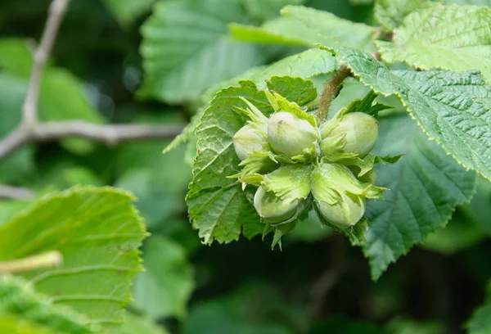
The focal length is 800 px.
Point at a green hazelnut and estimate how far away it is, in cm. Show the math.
Position in the image: (339, 194)
Edges: (319, 164), (357, 222)
Size in the image = sqrt((357 - 319)^2 + (222 - 164)^2) = 69 px
Real size: about 2.2 cm
Depth = focal length * real size / size in the image = 800 * 2.2 / 69 = 25.5 cm
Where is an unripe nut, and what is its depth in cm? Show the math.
Position in the image: (357, 133)
Edges: (326, 134), (377, 132)
Size in the image = sqrt((377 - 326)^2 + (134 - 132)^2) = 51 px
Real size: about 1.7 cm
Depth = focal length * real size / size in the image = 800 * 1.7 / 51 = 26.7 cm
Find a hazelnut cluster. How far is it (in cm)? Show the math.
Position in the image: (307, 162)
Edges: (233, 139), (384, 188)
Size in the image = sqrt((384 - 233)^2 + (188 - 139)^2) = 159 px
Real size: about 5.2 cm
Depth = focal length * real size / size in the image = 800 * 5.2 / 159 = 26.2 cm
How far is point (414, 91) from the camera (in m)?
0.275
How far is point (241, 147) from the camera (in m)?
0.270
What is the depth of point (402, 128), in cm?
34.8
